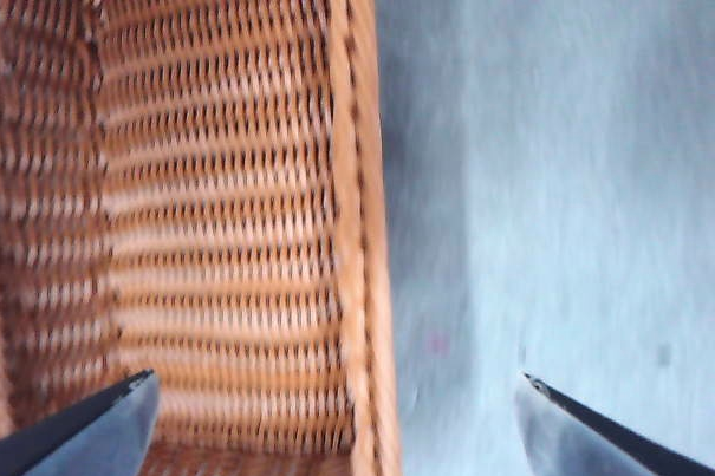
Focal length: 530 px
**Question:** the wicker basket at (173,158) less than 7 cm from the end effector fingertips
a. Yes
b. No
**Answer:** b

